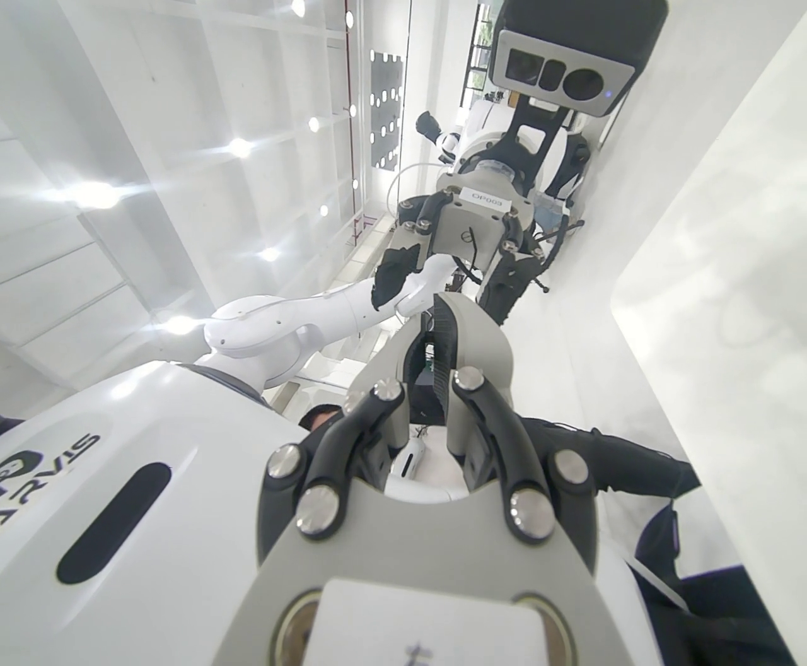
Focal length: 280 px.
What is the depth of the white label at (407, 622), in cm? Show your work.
Real size: about 3.8 cm
Opposite edges: (314, 622), (541, 622)
Size in the image = 541 - 314 = 227 px
Distance = focal length * real size / size in the image = 280 * 3.8 / 227 = 4.7 cm
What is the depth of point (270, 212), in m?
4.560
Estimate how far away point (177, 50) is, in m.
3.156
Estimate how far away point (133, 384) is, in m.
0.277
